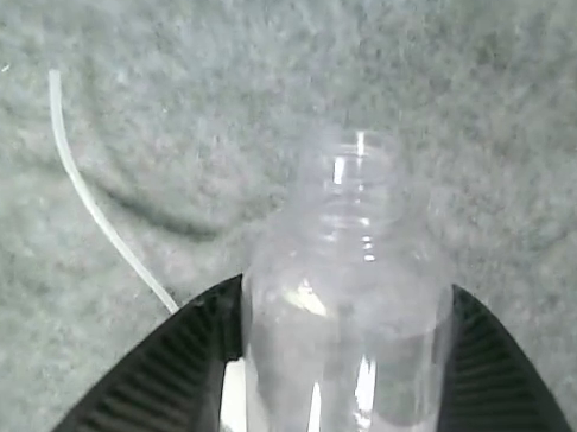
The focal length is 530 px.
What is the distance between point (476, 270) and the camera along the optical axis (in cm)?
18.9

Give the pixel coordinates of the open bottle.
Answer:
(356,211)

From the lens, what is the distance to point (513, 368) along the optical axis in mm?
98

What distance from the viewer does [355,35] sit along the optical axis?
16.4cm

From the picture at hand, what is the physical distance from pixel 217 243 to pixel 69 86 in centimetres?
7.0

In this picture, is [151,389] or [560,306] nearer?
[151,389]

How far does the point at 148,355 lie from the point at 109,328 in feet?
0.366

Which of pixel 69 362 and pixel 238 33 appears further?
pixel 69 362

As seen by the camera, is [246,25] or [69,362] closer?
[246,25]

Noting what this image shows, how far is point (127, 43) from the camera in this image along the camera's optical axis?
171mm

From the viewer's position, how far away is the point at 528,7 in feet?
0.519

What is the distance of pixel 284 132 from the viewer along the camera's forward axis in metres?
0.177

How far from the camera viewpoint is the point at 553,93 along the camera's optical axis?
16.7 cm

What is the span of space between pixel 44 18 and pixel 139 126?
0.138ft

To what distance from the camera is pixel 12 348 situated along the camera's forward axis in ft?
0.687

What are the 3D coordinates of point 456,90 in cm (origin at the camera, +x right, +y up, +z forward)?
(5.4, 4.0, 16.8)

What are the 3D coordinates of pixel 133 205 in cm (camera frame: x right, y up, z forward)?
(-5.4, 0.4, 18.9)

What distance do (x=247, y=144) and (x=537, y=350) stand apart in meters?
0.133
